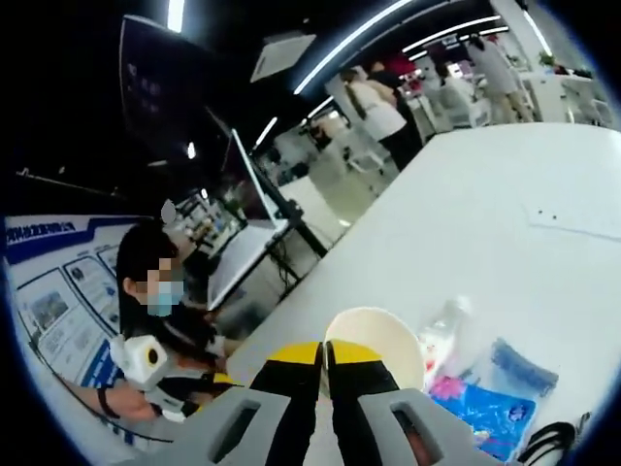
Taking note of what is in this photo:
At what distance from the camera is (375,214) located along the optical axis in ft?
1.83

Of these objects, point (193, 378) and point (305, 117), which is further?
point (305, 117)

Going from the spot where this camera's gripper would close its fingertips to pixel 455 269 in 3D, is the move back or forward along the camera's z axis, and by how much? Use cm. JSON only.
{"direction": "forward", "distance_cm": 13.9}

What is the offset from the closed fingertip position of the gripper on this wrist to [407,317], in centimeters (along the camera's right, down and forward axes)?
(11.5, 5.4, 13.6)

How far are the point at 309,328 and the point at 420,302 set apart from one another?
211mm

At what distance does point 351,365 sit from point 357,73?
2.09 meters

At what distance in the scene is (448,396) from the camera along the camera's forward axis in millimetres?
125

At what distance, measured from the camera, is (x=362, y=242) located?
0.49 metres

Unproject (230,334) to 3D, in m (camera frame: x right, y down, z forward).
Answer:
(-0.556, 0.575, 1.109)

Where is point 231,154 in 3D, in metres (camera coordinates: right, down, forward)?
(-0.221, -0.220, 0.451)

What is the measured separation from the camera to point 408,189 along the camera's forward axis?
54.5 centimetres

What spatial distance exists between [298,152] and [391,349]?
4577 mm

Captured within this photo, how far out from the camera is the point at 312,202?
1.91 metres

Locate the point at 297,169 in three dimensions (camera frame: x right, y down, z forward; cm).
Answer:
(-48.4, -160.4, 431.2)

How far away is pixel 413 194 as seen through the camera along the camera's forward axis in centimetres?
50.5

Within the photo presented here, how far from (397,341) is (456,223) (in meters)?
0.32

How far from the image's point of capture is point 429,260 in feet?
1.04

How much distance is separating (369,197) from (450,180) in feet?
7.03

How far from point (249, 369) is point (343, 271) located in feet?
0.98

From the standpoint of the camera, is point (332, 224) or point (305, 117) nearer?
point (332, 224)

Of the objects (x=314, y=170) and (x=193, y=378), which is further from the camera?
(x=314, y=170)

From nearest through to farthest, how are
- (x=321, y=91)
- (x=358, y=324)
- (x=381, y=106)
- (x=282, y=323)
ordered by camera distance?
(x=358, y=324) → (x=282, y=323) → (x=381, y=106) → (x=321, y=91)

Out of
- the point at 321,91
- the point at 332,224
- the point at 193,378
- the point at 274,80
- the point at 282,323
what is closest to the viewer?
the point at 193,378

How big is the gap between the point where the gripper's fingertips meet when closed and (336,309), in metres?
0.25

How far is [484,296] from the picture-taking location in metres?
0.20

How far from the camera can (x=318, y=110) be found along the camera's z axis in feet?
12.33

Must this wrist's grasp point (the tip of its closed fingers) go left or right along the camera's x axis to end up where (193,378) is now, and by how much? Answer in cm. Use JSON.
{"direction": "left", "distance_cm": 19.4}
